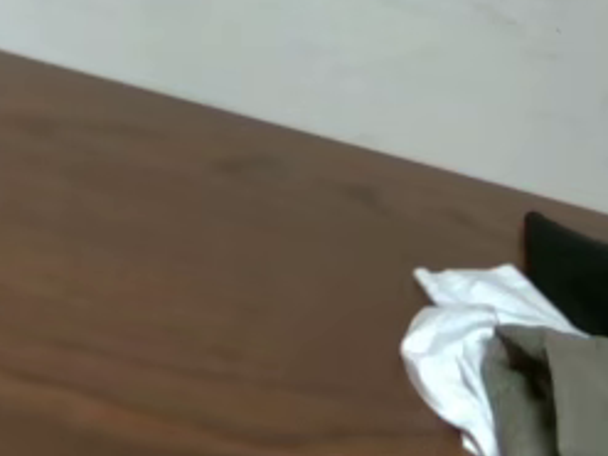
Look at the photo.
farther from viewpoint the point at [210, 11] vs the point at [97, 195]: The point at [210, 11]
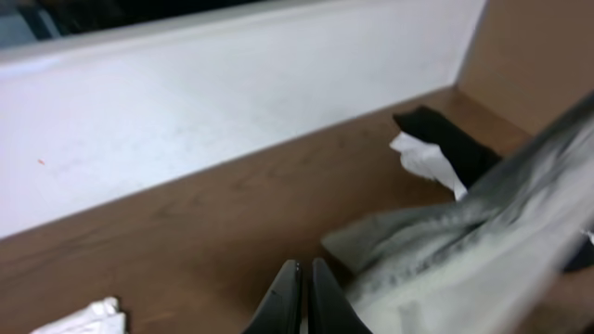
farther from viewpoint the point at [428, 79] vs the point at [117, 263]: The point at [428, 79]
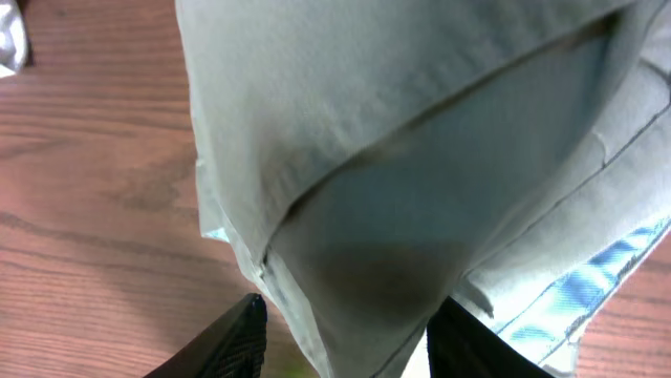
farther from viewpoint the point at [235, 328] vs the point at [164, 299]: The point at [164, 299]
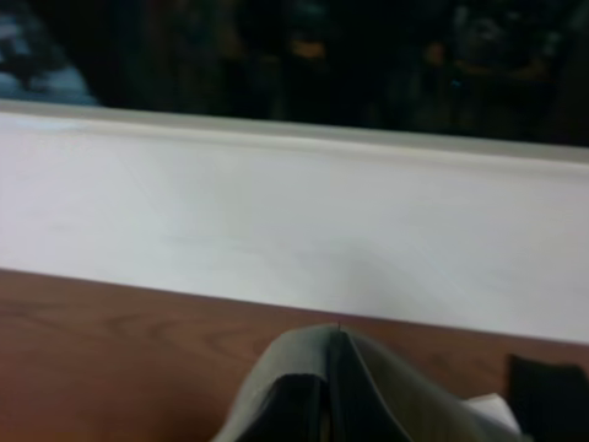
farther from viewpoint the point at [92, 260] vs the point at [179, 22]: The point at [92, 260]
